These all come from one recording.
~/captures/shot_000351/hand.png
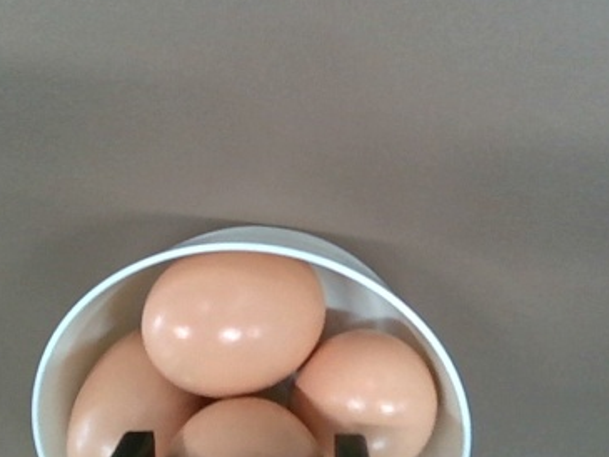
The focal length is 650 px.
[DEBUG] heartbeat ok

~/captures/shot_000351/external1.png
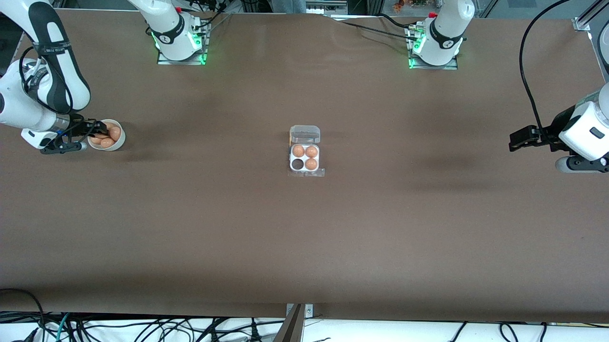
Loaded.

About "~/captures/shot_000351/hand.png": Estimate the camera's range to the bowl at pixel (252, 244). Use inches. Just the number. 6.6
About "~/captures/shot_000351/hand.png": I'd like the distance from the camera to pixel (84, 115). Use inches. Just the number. 7.5
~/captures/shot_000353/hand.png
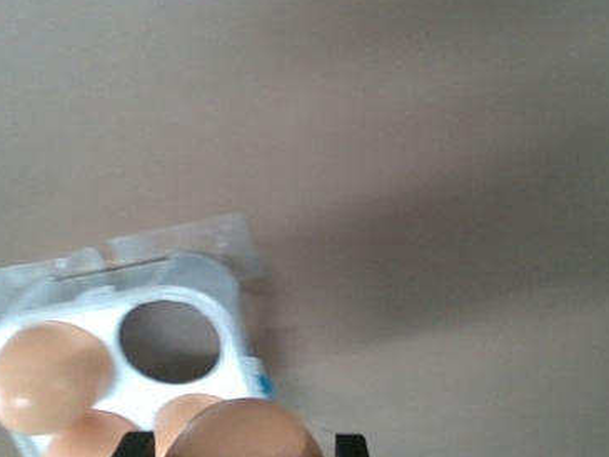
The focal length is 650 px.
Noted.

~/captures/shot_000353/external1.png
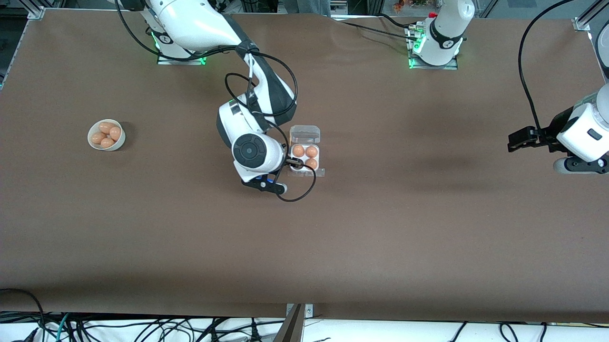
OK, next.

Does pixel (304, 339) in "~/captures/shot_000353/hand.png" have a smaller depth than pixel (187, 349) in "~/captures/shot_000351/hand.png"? Nope
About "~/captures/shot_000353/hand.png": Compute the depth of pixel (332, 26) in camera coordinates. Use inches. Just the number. 8.8
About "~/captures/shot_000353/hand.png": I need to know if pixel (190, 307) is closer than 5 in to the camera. Nope
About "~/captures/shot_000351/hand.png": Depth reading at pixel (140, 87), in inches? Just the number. 7.4
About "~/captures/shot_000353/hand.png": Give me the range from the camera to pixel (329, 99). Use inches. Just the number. 9.2
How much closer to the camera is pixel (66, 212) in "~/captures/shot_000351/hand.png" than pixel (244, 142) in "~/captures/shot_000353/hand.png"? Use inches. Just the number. 1.6
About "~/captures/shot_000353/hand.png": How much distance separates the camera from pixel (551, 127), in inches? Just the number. 9.4
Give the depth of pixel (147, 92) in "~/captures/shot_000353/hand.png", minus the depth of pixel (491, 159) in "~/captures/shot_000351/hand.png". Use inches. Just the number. 1.7
